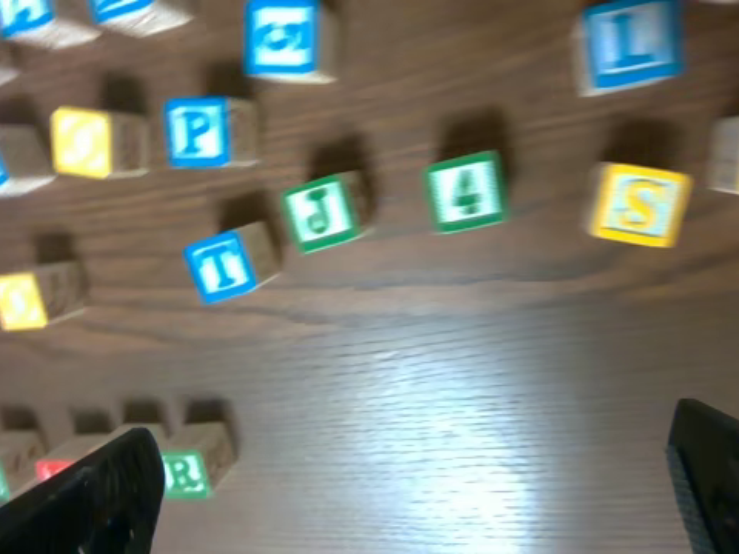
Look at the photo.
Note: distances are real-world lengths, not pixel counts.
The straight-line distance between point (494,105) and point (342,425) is 18.9 centimeters.
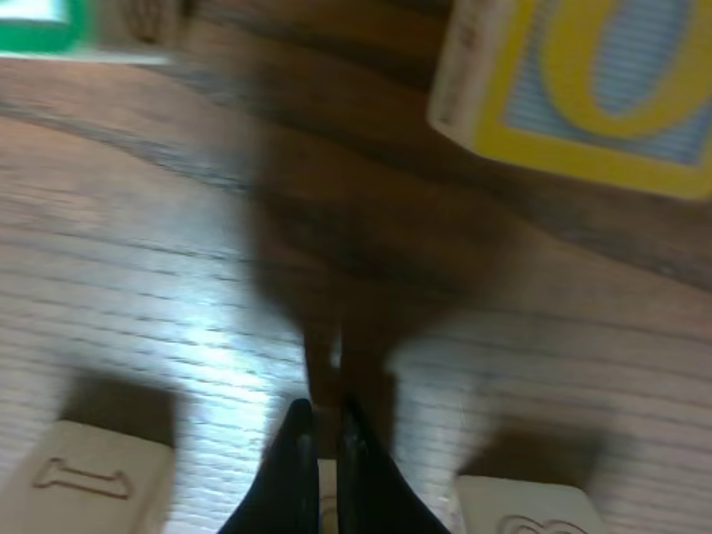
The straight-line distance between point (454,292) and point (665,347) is 4.4 centimeters.
